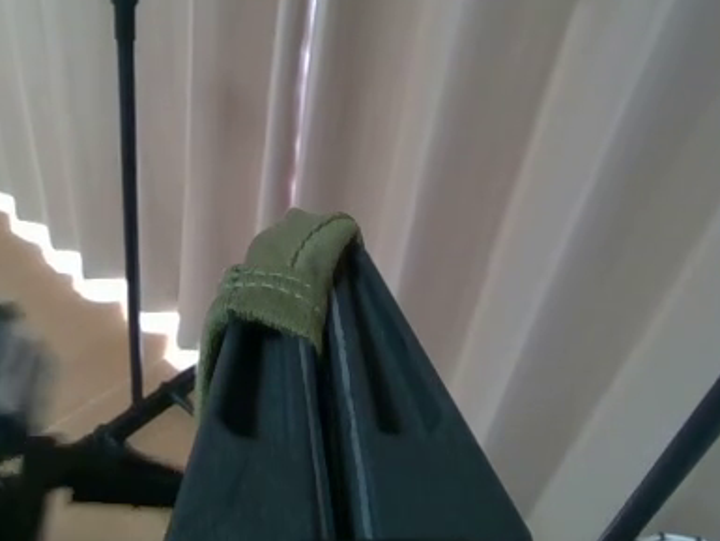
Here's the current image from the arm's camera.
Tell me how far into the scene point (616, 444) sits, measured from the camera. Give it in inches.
30.5 in
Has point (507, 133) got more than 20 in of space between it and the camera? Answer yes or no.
yes
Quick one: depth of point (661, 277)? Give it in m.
0.659 m
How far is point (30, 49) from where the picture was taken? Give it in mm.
1028 mm
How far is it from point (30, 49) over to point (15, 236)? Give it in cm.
50.4 cm
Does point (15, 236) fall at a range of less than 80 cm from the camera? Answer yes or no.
no
